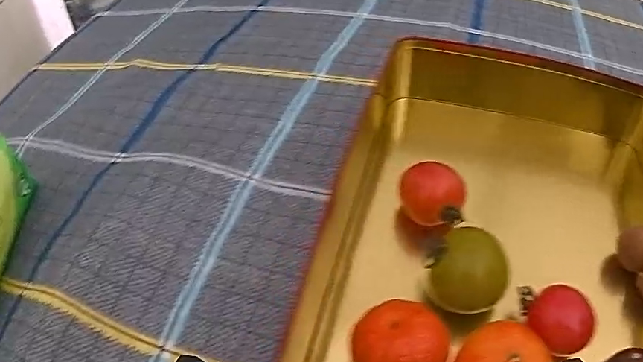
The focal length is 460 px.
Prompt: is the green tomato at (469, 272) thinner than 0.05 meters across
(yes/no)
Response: yes

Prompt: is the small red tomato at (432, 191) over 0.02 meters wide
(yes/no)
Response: yes

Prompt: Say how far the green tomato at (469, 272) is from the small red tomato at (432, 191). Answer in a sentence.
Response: It's about 0.049 meters.

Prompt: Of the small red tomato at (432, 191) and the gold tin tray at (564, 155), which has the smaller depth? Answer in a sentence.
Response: The small red tomato is closer to the camera.

